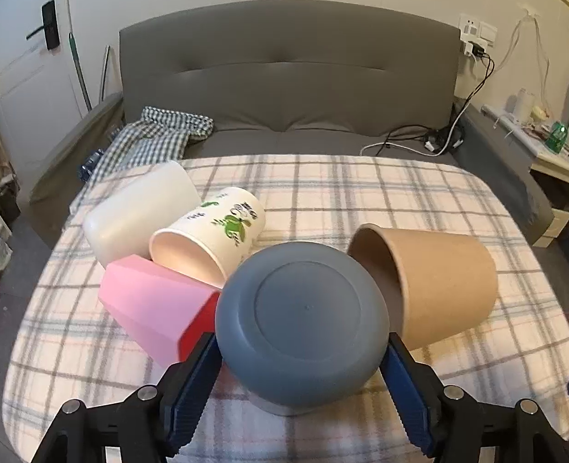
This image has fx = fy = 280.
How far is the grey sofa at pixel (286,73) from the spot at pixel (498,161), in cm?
about 67.4cm

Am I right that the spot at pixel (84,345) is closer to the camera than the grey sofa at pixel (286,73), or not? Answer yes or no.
yes

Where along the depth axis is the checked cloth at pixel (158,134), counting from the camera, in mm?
about 803mm

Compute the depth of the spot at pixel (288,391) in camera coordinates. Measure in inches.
about 3.2in

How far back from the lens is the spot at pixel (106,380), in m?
about 0.164m

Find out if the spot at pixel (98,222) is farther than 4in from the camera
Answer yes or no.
yes

